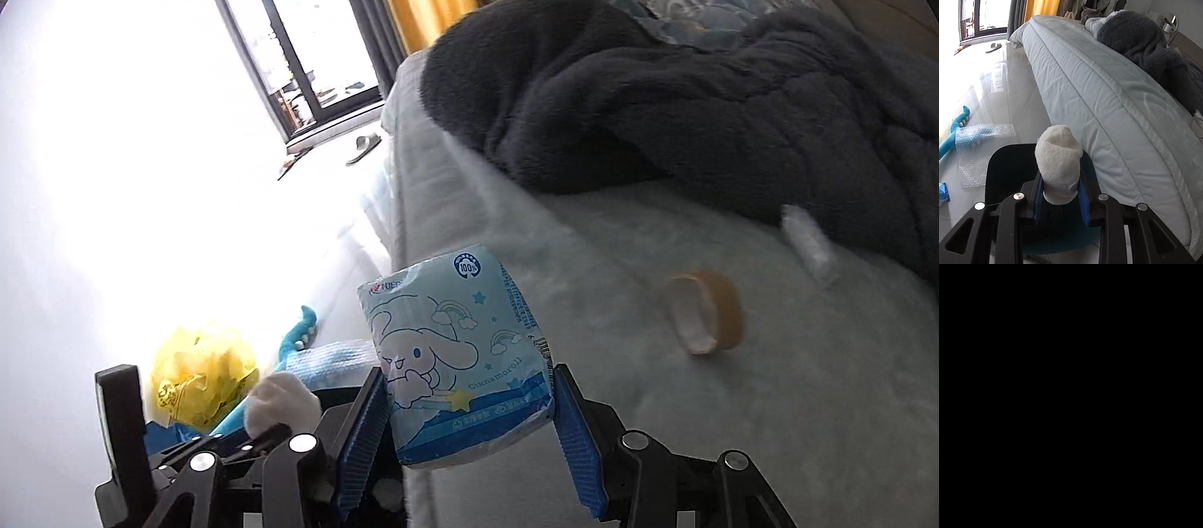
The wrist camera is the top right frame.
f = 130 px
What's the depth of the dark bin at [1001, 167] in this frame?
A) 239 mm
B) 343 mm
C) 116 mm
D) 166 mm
A

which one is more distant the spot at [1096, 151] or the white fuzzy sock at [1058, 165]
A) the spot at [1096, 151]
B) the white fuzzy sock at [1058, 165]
A

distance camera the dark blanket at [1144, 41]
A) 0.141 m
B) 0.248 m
B

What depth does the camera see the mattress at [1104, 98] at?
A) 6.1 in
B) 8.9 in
B

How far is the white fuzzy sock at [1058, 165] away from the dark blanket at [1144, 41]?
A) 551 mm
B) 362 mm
B

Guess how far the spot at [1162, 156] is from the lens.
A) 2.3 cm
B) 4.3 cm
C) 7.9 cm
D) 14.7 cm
D

